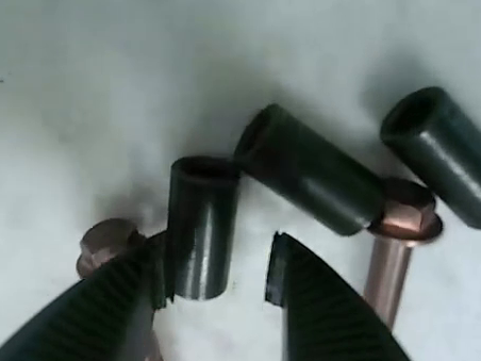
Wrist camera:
Judging from the image, the black sleeve is about 4.0 cm long.
Edge to edge, the black sleeve spans 1.8 cm.
The distance from the camera to the black sleeve is 13.1 cm.
Seen from the camera, the copper bolt lies at a depth of 13.9 cm.
The direct distance between the copper bolt located at x=395, y=251 and the black sleeve located at x=204, y=239 works out to 5.6 cm.
